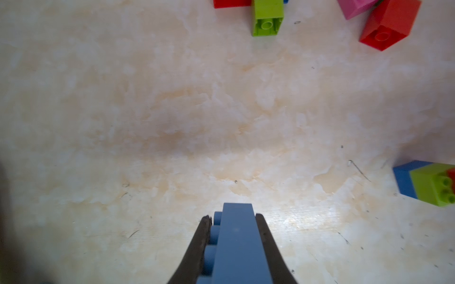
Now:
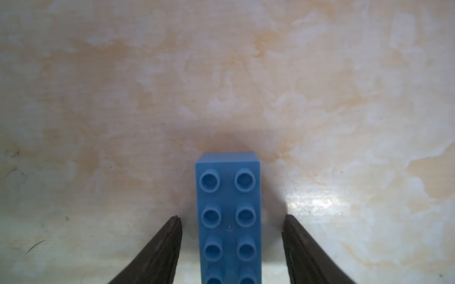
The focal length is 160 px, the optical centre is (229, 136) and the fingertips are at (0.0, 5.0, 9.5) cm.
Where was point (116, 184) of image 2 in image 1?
[176, 197]
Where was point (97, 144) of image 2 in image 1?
[168, 177]
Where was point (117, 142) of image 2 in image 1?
[177, 176]
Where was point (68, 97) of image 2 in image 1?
[154, 156]
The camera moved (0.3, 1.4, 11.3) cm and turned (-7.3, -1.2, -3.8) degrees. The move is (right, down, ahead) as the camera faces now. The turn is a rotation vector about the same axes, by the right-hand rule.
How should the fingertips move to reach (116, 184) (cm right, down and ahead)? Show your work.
In image 1: (176, 197)
Lens distortion: small
With the camera's turn undone = (176, 197) rotated by (7.3, 1.2, 3.8) degrees = (179, 171)
Parallax in x = 179 − 116 = 63 px
Pixels from centre = 179 − 229 = -50 px
Depth = (focal length × move right − pixels from centre × move ahead) / parallax = (160 × 0.3 − (-50) × 11.3) / 63 = (48 − (-565)) / 63 = 613 / 63 = 9.7 cm
Right of the camera = (x − centre x) × depth / focal length = (116 − 229) × 9.7 / 160 = -6.9 cm
Down from the camera = (y − centre y) × depth / focal length = (184 − 136) × 9.7 / 160 = 2.9 cm
Offset = (right, down, depth) − fingertips = (-6.9, 2.9, 9.7) − (0.0, 5.0, 9.5) = (-6.9, -2.1, 0.2) cm
Between the fingers? no
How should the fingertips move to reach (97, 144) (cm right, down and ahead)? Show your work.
In image 1: (168, 177)
Lens distortion: small
With the camera's turn undone = (168, 177) rotated by (7.3, 1.2, 3.8) degrees = (171, 152)
Parallax in x = 171 − 97 = 74 px
Pixels from centre = 171 − 229 = -58 px
Depth = (focal length × move right − pixels from centre × move ahead) / parallax = (160 × 0.3 − (-58) × 11.3) / 74 = (48 − (-655.4)) / 74 = 703.4 / 74 = 9.5 cm
Right of the camera = (x − centre x) × depth / focal length = (97 − 229) × 9.5 / 160 = -7.8 cm
Down from the camera = (y − centre y) × depth / focal length = (144 − 136) × 9.5 / 160 = 0.5 cm
Offset = (right, down, depth) − fingertips = (-7.8, 0.5, 9.5) − (0.0, 5.0, 9.5) = (-7.8, -4.5, 0.0) cm
Between the fingers? no
